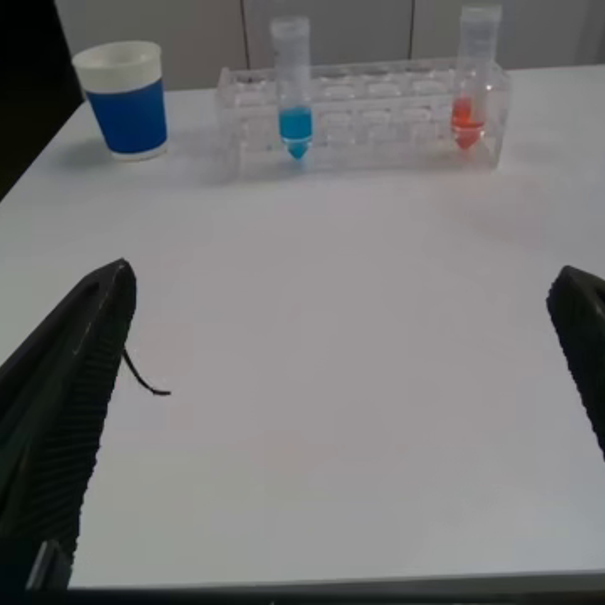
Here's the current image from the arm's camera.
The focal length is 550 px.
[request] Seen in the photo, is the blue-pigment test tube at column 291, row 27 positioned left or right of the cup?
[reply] right
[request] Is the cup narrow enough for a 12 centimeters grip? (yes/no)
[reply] Yes.
